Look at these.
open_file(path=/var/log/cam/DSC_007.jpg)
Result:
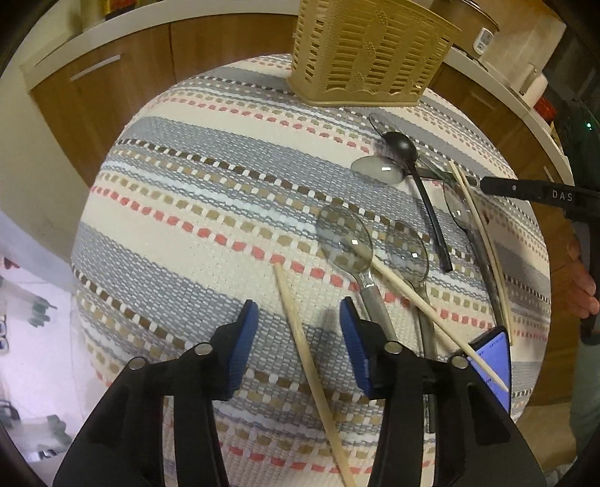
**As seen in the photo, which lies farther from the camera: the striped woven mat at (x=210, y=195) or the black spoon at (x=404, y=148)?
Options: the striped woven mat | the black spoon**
the black spoon

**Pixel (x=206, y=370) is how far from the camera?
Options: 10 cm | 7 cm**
7 cm

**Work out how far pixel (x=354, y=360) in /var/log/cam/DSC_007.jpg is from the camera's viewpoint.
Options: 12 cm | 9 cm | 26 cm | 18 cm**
9 cm

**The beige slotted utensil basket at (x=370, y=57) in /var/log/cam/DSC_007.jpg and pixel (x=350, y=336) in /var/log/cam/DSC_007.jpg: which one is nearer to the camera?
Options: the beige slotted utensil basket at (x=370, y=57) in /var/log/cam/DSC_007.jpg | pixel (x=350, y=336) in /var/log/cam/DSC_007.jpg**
pixel (x=350, y=336) in /var/log/cam/DSC_007.jpg

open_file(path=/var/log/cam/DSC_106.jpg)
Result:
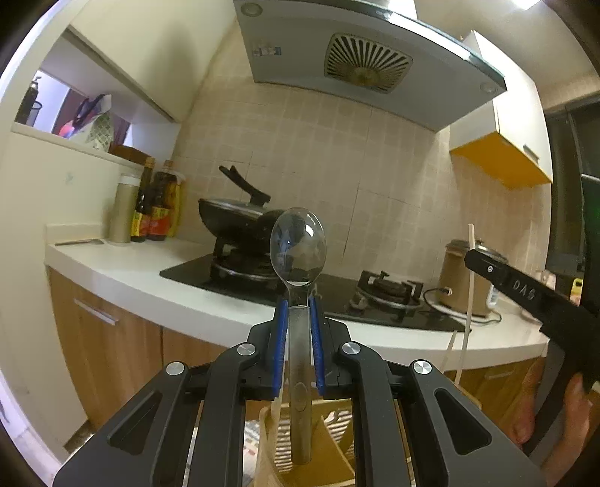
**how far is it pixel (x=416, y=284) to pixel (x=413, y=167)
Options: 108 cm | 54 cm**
54 cm

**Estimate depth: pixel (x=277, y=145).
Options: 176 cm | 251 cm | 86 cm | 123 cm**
86 cm

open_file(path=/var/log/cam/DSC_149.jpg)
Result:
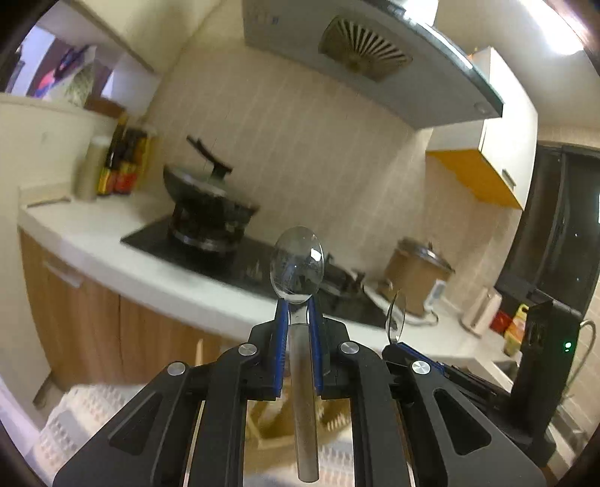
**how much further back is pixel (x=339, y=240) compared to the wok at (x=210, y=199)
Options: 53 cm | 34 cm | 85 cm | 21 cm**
53 cm

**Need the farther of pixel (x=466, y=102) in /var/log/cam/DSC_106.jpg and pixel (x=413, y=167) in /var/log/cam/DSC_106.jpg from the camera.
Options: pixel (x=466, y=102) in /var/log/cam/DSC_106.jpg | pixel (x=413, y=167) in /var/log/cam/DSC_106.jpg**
pixel (x=413, y=167) in /var/log/cam/DSC_106.jpg

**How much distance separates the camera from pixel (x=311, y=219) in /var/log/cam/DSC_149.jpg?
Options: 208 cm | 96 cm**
96 cm

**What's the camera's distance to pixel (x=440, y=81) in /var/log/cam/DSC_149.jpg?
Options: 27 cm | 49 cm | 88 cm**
49 cm

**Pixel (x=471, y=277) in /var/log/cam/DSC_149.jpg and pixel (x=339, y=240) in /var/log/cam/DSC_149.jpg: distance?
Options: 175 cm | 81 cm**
81 cm

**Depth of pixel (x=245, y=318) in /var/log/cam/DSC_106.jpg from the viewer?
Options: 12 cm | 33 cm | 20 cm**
33 cm

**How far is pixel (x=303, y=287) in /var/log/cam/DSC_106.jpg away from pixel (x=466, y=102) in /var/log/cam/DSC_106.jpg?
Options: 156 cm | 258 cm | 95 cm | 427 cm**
95 cm

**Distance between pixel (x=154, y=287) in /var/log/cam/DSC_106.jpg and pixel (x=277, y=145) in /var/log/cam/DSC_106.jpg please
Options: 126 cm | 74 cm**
74 cm

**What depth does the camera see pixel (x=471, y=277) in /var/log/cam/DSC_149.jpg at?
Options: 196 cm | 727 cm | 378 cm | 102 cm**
102 cm

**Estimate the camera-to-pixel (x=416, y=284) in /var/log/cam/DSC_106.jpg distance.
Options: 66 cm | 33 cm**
66 cm

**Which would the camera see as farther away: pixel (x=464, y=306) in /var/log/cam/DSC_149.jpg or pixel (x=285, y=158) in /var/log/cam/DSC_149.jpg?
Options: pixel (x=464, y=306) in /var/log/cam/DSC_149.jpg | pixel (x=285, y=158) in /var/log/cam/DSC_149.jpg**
pixel (x=464, y=306) in /var/log/cam/DSC_149.jpg

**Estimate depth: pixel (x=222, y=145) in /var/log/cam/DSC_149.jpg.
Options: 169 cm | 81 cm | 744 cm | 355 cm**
81 cm

